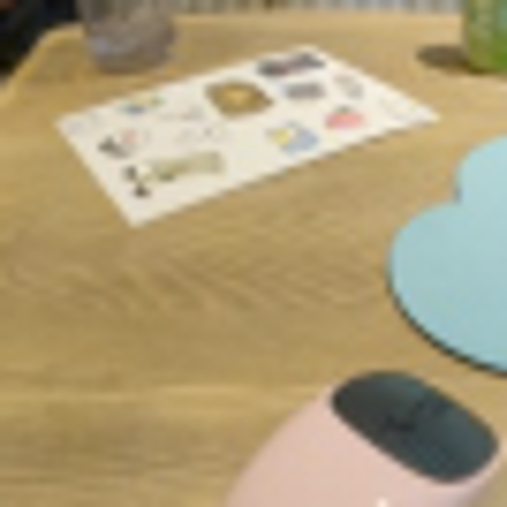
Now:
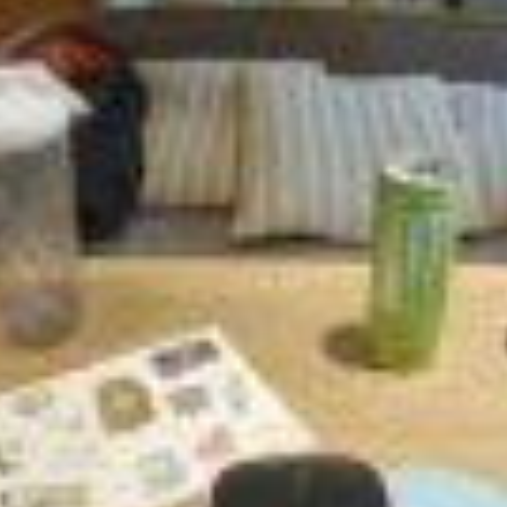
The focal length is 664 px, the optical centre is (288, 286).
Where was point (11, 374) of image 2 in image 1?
[110, 90]
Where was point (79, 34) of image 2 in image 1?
out of view
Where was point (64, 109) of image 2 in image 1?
out of view
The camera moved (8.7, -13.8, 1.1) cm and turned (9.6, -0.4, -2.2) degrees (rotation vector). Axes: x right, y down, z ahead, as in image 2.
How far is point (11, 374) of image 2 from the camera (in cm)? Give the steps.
In image 1: (110, 90)
Lens distortion: too large to triangulate
Depth: about 47.7 cm
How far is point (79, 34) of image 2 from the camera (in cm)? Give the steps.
In image 1: out of view, so can't triangulate
Depth: about 145.6 cm
